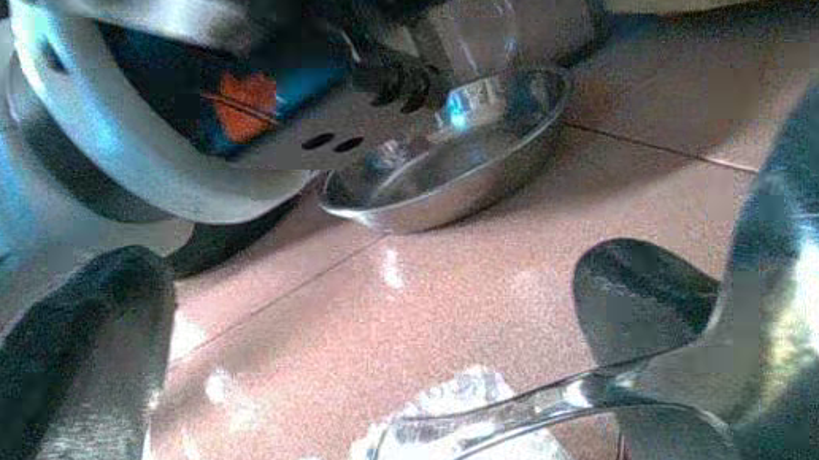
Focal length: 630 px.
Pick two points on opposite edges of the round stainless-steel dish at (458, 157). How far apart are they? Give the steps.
Actual size ≈ 13.4 cm
Edges: (362, 222), (570, 82)
Size in the image = √((570 - 362)² + (222 - 82)²) = 251 px
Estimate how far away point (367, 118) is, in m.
0.103
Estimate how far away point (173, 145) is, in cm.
10.1
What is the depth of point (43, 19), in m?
0.094
